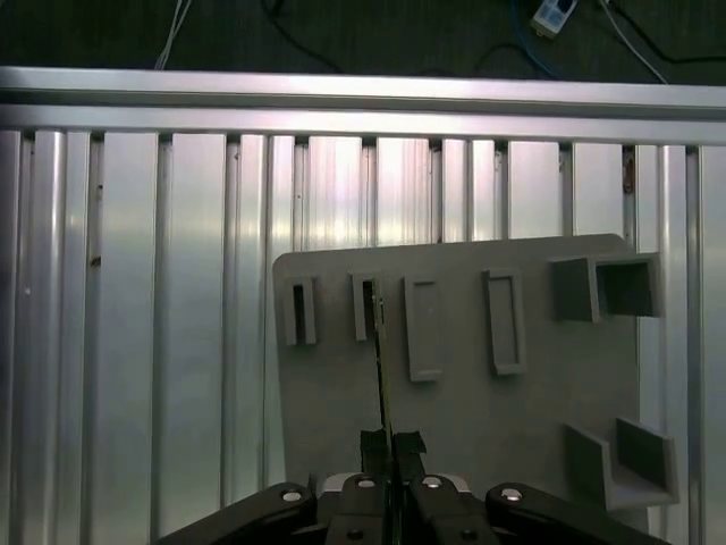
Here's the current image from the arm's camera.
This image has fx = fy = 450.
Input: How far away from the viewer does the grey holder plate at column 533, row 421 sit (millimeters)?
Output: 257
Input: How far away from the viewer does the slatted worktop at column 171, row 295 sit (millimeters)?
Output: 260
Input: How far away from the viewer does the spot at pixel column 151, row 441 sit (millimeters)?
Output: 256
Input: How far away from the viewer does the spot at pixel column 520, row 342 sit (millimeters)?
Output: 247
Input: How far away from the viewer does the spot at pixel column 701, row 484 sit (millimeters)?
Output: 267
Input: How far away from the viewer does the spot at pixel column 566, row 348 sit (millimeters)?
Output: 259
